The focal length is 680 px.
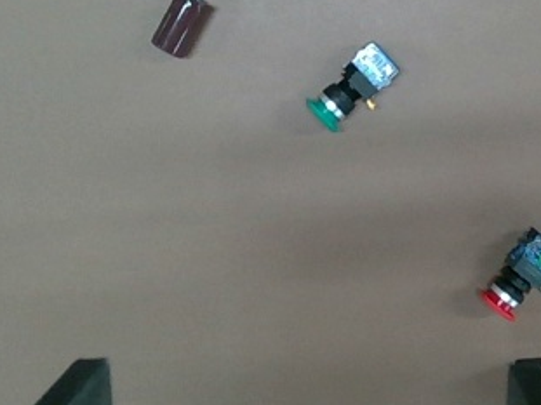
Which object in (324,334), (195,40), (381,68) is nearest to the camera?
(381,68)

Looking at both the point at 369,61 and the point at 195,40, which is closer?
the point at 369,61

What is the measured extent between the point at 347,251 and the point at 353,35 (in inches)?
7.51

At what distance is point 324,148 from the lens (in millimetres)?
586

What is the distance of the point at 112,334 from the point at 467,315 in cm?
32.4

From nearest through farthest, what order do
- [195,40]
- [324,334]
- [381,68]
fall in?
[381,68] → [195,40] → [324,334]

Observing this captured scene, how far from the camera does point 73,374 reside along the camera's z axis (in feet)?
0.505

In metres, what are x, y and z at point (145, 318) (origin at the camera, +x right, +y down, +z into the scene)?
(-0.111, 0.104, 0.645)

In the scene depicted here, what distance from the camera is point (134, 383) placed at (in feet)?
2.172

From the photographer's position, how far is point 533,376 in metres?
0.135

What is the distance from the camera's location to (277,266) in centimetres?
61.8

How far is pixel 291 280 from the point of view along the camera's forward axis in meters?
0.619

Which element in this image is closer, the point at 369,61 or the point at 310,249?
the point at 369,61

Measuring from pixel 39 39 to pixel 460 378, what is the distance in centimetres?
48.1

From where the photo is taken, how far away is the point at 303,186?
59.7cm

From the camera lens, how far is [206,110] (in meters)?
0.591

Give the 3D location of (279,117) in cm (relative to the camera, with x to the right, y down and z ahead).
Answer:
(0.8, -7.4, 58.4)

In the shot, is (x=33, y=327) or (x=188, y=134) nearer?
(x=188, y=134)

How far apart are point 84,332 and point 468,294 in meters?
0.352

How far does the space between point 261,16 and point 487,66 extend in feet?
0.649

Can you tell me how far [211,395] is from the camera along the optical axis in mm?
656

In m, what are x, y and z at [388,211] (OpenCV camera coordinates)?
(0.105, 0.008, 0.592)

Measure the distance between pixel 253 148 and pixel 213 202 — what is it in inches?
2.39
